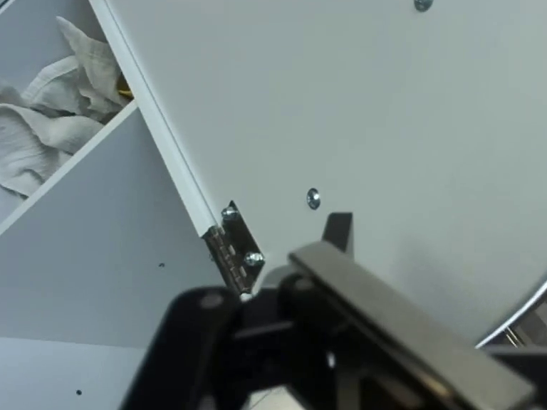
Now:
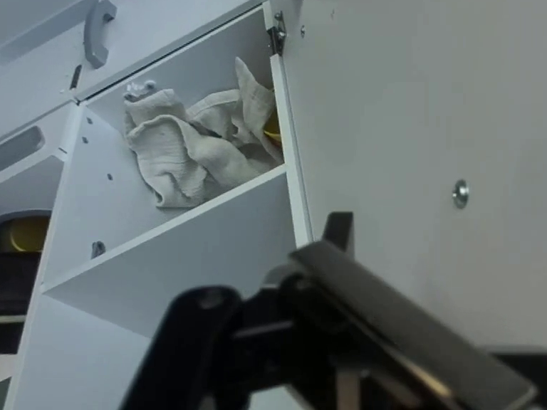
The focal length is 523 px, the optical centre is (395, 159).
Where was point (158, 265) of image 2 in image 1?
[30, 257]
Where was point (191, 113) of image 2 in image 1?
[28, 96]
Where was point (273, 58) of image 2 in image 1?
out of view
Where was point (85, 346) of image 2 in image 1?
out of view
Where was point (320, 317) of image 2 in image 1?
on the gripper
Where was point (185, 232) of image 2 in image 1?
[46, 210]
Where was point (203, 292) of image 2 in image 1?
on the gripper
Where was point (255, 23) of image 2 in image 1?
out of view
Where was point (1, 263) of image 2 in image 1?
out of view
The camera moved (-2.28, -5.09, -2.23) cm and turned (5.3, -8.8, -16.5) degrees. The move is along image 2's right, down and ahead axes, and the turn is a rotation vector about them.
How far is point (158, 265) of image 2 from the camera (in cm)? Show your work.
In image 1: (30, 257)
Lens distortion: small
With the camera's turn undone = (30, 257) rotated by (-5.3, 8.8, 16.5) degrees = (117, 207)
Parallax in y = 207 - 265 = -58 px
Pixels from centre = 207 - 159 = 48 px
Depth = (focal length × move down - pixels from centre × move ahead) / parallax = (523 × (-5.09) - 48 × (-2.23)) / (-58) = (-2662.07 - (-107.04)) / (-58) = -2555.03 / (-58) = 44.1 cm
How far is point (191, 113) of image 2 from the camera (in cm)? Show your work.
In image 1: (28, 96)
Lens distortion: small
With the camera's turn undone = (28, 96) rotated by (-5.3, 8.8, 16.5) degrees = (162, 67)
Parallax in y = 67 - 113 = -46 px
Pixels from centre = 67 - 159 = -92 px
Depth = (focal length × move down - pixels from centre × move ahead) / parallax = (523 × (-5.09) - (-92) × (-2.23)) / (-46) = (-2662.07 - 205.16) / (-46) = -2867.23 / (-46) = 62.3 cm
